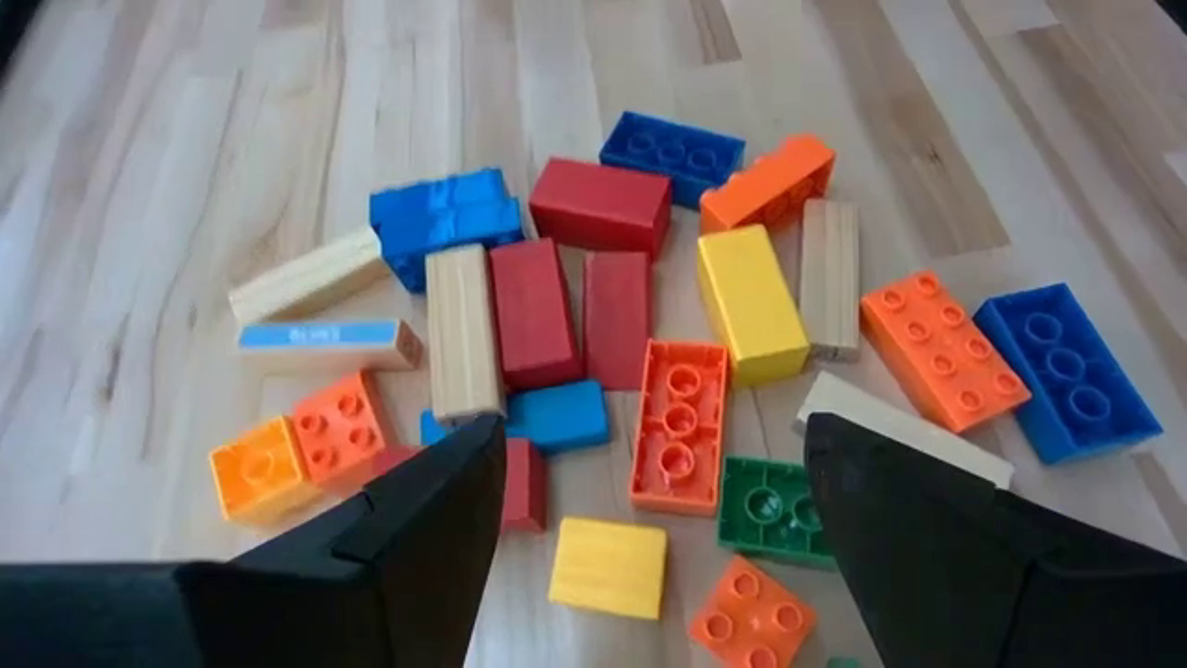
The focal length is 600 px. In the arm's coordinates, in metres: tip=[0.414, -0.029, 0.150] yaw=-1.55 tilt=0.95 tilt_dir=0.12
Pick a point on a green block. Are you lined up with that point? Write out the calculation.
Green block: pixel (768, 520)
Where the gripper would land if lowered straight down: (677, 594)
Error right in the picture ≈ 0.033 m
Error up in the picture ≈ 0.019 m
Picture right, in the arm's axes = (cos(yaw), sin(yaw)) = (cos(-1.55), sin(-1.55)) = (0.021, -1.000)
Picture up, in the arm's axes = (-sin(yaw), cos(yaw)) = (1.000, 0.021)
Move = error right × picture right + error up × picture up = 0.033 × (0.021, -1.000) + 0.019 × (1.000, 0.021) = (0.020, -0.033) m
New position = tip + move = (0.414, -0.029) + (0.020, -0.033) = (0.434, -0.062) m
Distance to move = √(0.020² + (-0.033)²) = 0.039 m
Lined up (within 0.02 m)? 0.039 ≥ 0.02, so no
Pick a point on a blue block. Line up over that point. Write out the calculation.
Blue block: pixel (1085, 416)
Where the gripper would land if lowered straight down: (677, 594)
Error right in the picture ≈ 0.151 m
Error up in the picture ≈ 0.051 m
Picture right, in the arm's axes = (cos(yaw), sin(yaw)) = (cos(-1.55), sin(-1.55)) = (0.021, -1.000)
Picture up, in the arm's axes = (-sin(yaw), cos(yaw)) = (1.000, 0.021)
Move = error right × picture right + error up × picture up = 0.151 × (0.021, -1.000) + 0.051 × (1.000, 0.021) = (0.054, -0.150) m
New position = tip + move = (0.414, -0.029) + (0.054, -0.150) = (0.468, -0.179) m
Distance to move = √(0.054² + (-0.150)²) = 0.159 m
Lined up before the move (within 0.02 m)? 0.159 ≥ 0.02, so no
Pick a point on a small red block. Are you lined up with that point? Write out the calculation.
Small red block: pixel (616, 321)
Where the gripper would land if lowered straight down: (677, 594)
Error right in the picture ≈ -0.018 m
Error up in the picture ≈ 0.106 m
Picture right, in the arm's axes = (cos(yaw), sin(yaw)) = (cos(-1.55), sin(-1.55)) = (0.021, -1.000)
Picture up, in the arm's axes = (-sin(yaw), cos(yaw)) = (1.000, 0.021)
Move = error right × picture right + error up × picture up = -0.018 × (0.021, -1.000) + 0.106 × (1.000, 0.021) = (0.106, 0.020) m
New position = tip + move = (0.414, -0.029) + (0.106, 0.020) = (0.520, -0.009) m
Distance to move = √(0.106² + 0.020²) = 0.108 m
Lined up (within 0.02 m)? 0.108 ≥ 0.02, so no
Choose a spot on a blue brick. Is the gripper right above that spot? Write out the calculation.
Blue brick: pixel (559, 418)
Where the gripper would land if lowered straight down: (677, 594)
Error right in the picture ≈ -0.042 m
Error up in the picture ≈ 0.064 m
Picture right, in the arm's axes = (cos(yaw), sin(yaw)) = (cos(-1.55), sin(-1.55)) = (0.021, -1.000)
Picture up, in the arm's axes = (-sin(yaw), cos(yaw)) = (1.000, 0.021)
Move = error right × picture right + error up × picture up = -0.042 × (0.021, -1.000) + 0.064 × (1.000, 0.021) = (0.063, 0.043) m
New position = tip + move = (0.414, -0.029) + (0.063, 0.043) = (0.477, 0.014) m
Distance to move = √(0.063² + 0.043²) = 0.076 m
Lined up (within 0.02 m)? 0.076 ≥ 0.02, so no
